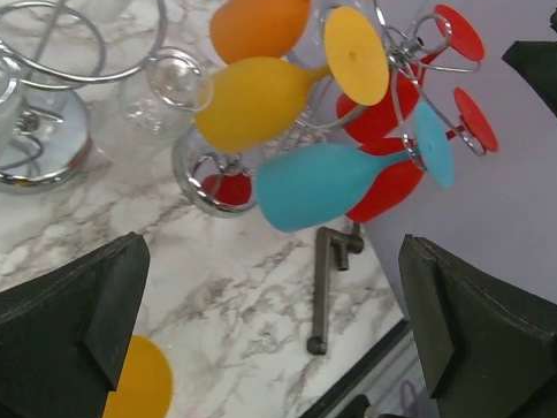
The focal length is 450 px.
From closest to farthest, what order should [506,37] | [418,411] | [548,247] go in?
[506,37], [548,247], [418,411]

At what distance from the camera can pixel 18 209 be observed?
0.48 m

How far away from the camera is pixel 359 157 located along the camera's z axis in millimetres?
408

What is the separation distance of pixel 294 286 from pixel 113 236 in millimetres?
271

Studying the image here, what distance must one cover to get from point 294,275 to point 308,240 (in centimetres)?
6.9

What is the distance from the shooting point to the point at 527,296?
9.3 centimetres

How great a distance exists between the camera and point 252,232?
655mm

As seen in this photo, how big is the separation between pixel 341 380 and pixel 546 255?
34.7 centimetres

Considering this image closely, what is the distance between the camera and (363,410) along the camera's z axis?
0.68 metres

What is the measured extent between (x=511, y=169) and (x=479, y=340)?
62.4 cm

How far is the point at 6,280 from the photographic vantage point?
1.484 feet

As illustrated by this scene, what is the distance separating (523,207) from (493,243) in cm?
7.6

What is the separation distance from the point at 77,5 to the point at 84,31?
17.2cm

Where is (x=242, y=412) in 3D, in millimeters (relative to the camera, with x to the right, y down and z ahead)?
(-45, 252, 570)

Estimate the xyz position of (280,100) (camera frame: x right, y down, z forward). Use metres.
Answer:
(0.002, -0.090, 0.374)

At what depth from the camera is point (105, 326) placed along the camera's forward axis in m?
0.12

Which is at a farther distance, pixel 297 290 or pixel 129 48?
pixel 297 290

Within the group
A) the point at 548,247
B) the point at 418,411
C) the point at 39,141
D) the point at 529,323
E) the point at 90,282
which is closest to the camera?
the point at 529,323

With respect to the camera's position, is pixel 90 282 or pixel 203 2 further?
pixel 203 2

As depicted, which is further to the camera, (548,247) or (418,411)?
(418,411)

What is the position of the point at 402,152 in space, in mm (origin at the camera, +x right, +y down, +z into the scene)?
(110, -50, 396)

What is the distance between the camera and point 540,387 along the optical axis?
0.07 meters

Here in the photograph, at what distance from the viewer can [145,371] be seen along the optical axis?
0.35m
